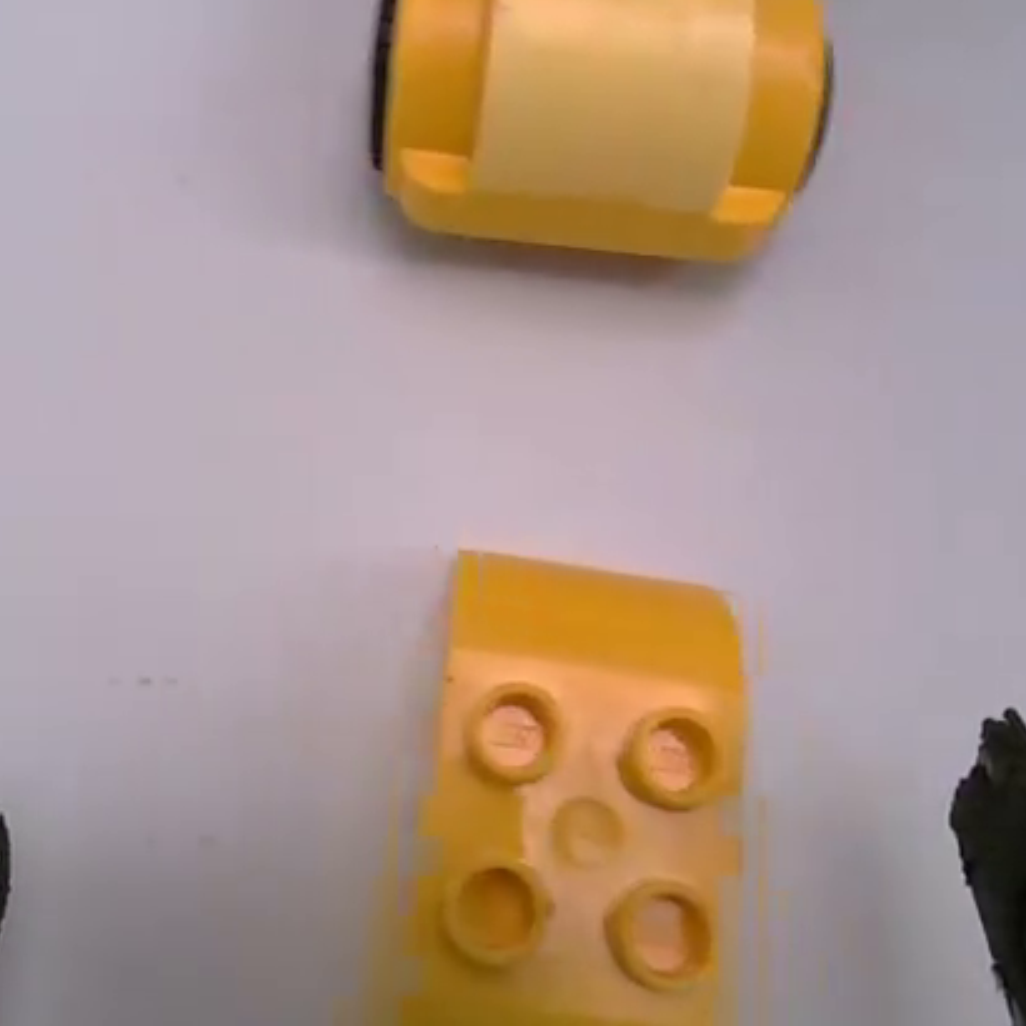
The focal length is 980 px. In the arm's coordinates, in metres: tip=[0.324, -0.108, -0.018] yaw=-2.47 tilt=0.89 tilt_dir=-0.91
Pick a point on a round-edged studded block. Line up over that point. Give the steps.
Round-edged studded block: at (589, 834)
Where the gripper would land: (464, 799)
Error right in the image: about 0.013 m
Error up in the image: about -0.004 m
Image right, in the arm's axes = (cos(yaw), sin(yaw)) = (cos(-2.47), sin(-2.47)) = (-0.783, -0.622)
Image up, in the arm's axes = (-sin(yaw), cos(yaw)) = (0.622, -0.783)
Move = error right * image right + error up * image up = 0.013 * (-0.783, -0.622) + (-0.004) * (0.622, -0.783) = (-0.013, -0.005) m
Target = tip + move = (0.324, -0.108) + (-0.013, -0.005) = (0.311, -0.113) m
Length of the move = sqrt((-0.013)^2 + (-0.005)^2) = 0.014 m
Lined up before moving (within 0.02 m)? 0.014 < 0.02, so yes
